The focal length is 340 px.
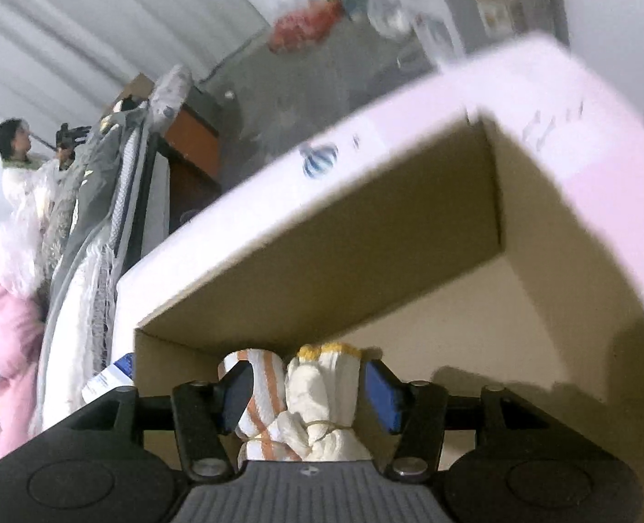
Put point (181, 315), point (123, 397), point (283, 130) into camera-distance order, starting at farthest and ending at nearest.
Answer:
point (283, 130) → point (181, 315) → point (123, 397)

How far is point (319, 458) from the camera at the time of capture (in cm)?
14.7

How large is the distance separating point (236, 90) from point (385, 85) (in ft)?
3.495

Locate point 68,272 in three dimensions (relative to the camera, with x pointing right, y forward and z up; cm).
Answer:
(-45.7, 49.4, -1.2)

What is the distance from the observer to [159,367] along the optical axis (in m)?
0.188

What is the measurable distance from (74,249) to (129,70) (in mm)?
2350

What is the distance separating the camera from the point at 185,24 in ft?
6.311

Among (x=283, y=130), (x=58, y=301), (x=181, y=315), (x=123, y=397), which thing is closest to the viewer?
(x=123, y=397)

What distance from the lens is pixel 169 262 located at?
0.422 meters

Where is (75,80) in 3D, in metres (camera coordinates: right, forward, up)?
(-1.947, 1.916, 1.503)

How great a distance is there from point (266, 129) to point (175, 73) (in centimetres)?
61.8

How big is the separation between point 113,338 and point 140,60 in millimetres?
2551

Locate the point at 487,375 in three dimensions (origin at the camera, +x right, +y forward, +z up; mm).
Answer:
(97, 175, -65)

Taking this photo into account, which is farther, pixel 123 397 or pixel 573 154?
pixel 573 154

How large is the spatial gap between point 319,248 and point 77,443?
13.6 cm

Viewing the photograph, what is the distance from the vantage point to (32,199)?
0.591 meters

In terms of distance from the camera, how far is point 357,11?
1516 millimetres

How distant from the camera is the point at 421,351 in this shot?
0.203 metres

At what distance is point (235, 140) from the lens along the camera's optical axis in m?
1.477

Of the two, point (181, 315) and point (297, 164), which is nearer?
point (181, 315)

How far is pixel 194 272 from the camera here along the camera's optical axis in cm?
37.8

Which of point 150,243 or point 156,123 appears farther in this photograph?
point 156,123

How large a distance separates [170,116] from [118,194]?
2.097 ft
